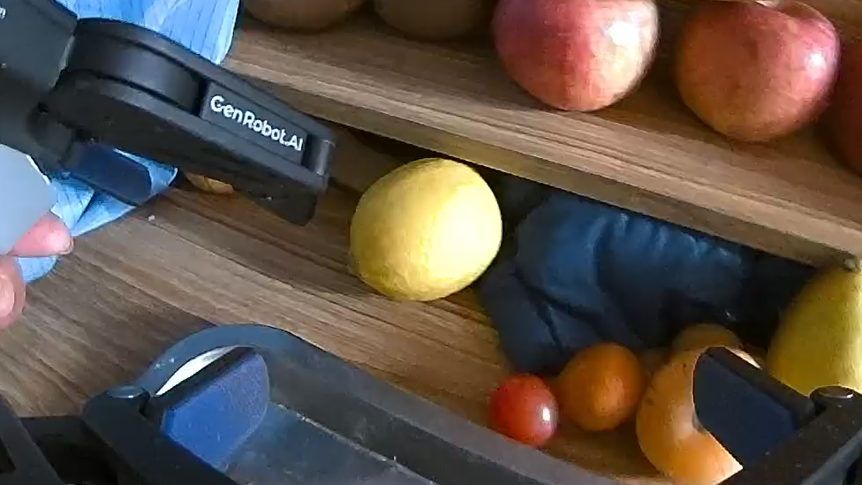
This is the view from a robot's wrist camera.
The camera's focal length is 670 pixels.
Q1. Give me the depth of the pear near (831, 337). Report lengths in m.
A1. Its depth is about 0.192 m.

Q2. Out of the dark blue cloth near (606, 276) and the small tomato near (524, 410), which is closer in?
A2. Pretty sure it's the small tomato.

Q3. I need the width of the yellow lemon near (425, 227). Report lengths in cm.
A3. Around 5.8 cm across.

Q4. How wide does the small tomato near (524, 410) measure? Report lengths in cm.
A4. Roughly 2.4 cm.

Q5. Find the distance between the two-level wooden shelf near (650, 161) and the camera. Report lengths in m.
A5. 0.240 m.

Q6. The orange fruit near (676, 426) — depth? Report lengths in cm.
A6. The orange fruit near (676, 426) sits about 19.3 cm away.

